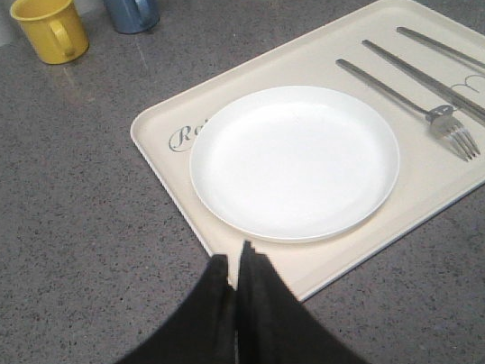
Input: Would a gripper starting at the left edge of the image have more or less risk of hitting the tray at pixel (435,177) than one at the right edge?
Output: less
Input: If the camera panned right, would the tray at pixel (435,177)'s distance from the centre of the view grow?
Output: no
